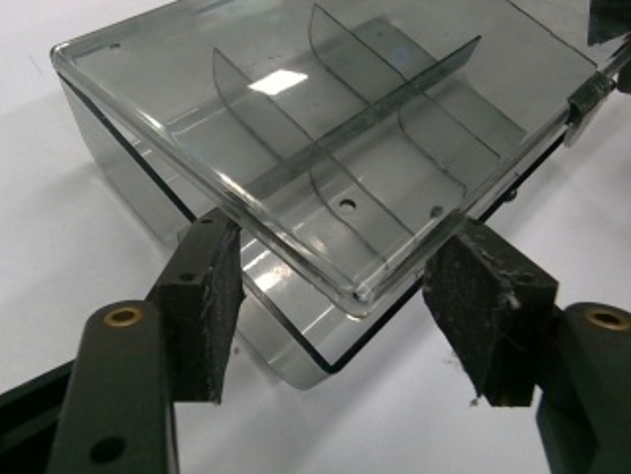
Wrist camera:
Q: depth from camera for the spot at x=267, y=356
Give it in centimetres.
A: It's roughly 13.4 cm from the lens.
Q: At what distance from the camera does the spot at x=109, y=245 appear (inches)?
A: The depth is 5.8 in.
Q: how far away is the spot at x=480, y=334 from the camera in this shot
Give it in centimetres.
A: 8.2 cm.
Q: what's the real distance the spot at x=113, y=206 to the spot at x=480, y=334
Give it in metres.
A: Roughly 0.132 m.
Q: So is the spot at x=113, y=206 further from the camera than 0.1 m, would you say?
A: yes
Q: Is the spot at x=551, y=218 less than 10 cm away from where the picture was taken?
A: no
